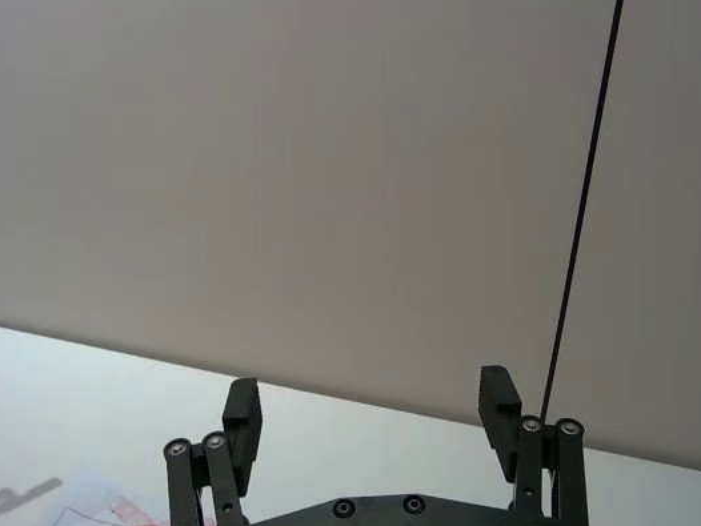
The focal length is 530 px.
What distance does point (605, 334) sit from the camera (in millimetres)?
430

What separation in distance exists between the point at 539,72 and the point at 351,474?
1.123ft

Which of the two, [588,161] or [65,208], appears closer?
[588,161]

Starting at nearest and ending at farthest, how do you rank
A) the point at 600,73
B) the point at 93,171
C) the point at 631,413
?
the point at 600,73 → the point at 631,413 → the point at 93,171

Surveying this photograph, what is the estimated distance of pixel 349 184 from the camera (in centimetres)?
45.8

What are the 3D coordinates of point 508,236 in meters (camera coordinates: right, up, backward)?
(0.131, 0.022, -0.431)

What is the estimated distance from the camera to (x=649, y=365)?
0.426 metres

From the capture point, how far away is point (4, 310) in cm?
63.7

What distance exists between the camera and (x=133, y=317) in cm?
57.6

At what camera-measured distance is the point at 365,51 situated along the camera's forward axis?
1.383 feet

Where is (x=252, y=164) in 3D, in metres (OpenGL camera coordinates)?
(-0.090, 0.091, -0.480)

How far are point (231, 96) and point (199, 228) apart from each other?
132 mm

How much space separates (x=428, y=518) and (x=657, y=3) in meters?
0.397

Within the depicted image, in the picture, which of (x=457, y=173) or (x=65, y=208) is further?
(x=65, y=208)

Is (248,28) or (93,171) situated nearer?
(248,28)

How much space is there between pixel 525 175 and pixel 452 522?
35.7cm

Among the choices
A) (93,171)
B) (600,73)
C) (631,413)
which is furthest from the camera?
(93,171)

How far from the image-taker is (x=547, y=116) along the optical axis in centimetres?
39.6

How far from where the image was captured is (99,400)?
1.550ft

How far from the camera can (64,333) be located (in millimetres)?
616

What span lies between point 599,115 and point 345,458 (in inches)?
13.13

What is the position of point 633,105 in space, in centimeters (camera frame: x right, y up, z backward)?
(20.9, 11.6, -37.7)

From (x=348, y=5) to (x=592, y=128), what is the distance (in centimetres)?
21.4
